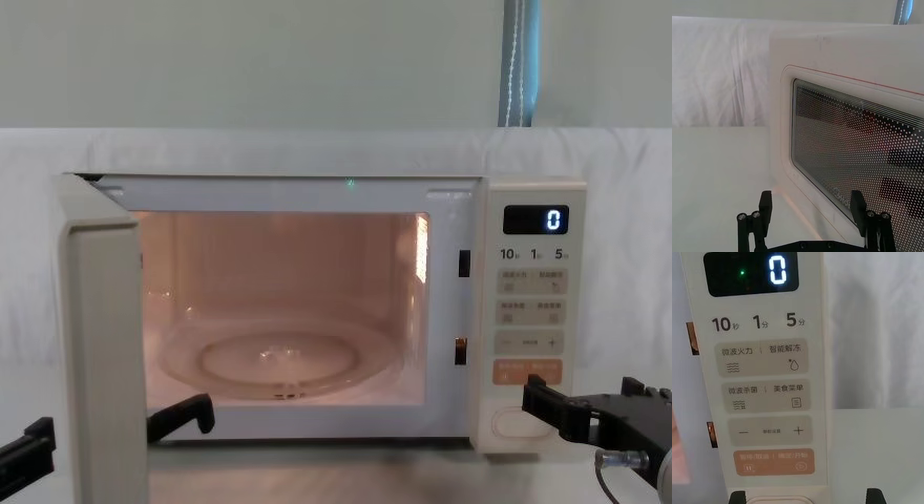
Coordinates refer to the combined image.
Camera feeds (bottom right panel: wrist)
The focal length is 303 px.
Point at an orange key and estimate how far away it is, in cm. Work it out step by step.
Location: (775, 460)
Endpoints: (735, 463), (814, 461)
Size in pixels = √((814 - 735)² + (463 - 461)²) = 79 px
Real size ≈ 5.8 cm
Distance from the camera = focal length · real size / size in pixels = 303 · 5.8 / 79 = 22.2 cm
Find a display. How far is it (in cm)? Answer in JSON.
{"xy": [751, 271], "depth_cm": 16.9}
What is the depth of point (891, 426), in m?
0.43
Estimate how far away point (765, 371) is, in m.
0.19
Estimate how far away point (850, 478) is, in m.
0.34
